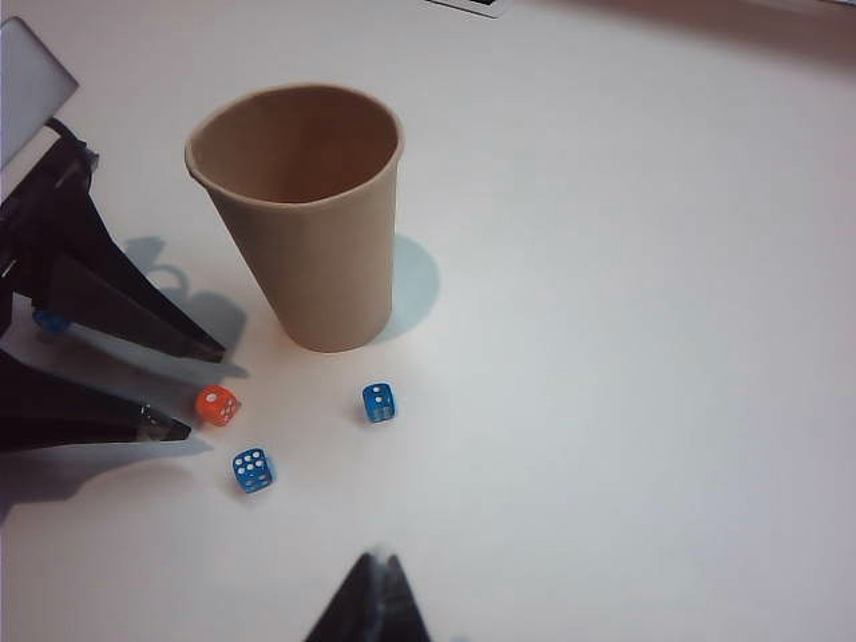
What's the approach-axis offset to the blue die near <379, 400> from the fingertips?
A) 12.8 cm
B) 22.5 cm
C) 39.5 cm
D) 69.3 cm
=> A
Aligning with the cup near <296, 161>. Lateral correction? Vertical correction?
A) left: 5.4 cm, up: 0.4 cm
B) right: 5.4 cm, up: 0.4 cm
=> A
What's the approach-axis offset to the cup from the fingertips?
A) 39.6 cm
B) 19.3 cm
C) 166.5 cm
D) 81.2 cm
=> B
aligned with the orange die near <218, 404> within 5 cm?
A) No
B) Yes
=> A
